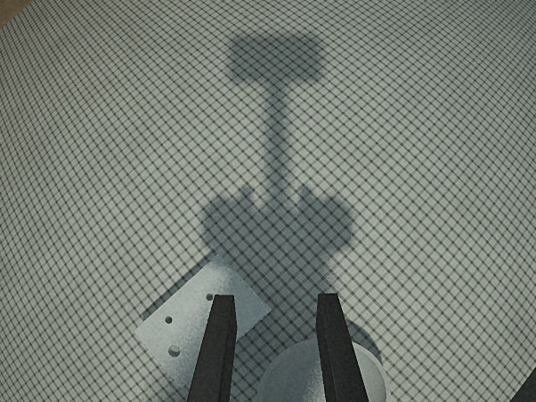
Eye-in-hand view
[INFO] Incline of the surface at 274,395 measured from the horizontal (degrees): 43
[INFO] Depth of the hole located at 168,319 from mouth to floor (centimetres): 1
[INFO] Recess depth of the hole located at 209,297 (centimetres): 1
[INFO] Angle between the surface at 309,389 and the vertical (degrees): 90
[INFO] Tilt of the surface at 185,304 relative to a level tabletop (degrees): 0
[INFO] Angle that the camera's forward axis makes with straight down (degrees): 17
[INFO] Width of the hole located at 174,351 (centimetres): 1
